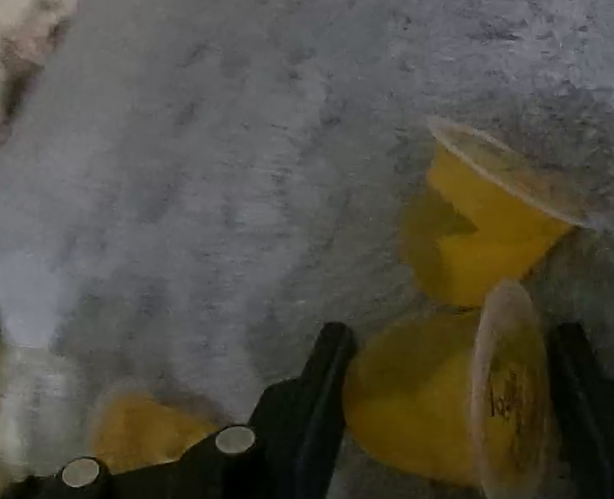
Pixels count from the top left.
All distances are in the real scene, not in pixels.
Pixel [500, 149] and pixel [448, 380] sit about 0.060 m from each other.
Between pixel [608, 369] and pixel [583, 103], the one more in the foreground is pixel [608, 369].
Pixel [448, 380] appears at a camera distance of 0.090 m.
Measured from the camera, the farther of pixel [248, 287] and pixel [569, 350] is pixel [248, 287].
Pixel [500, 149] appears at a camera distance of 0.121 m.
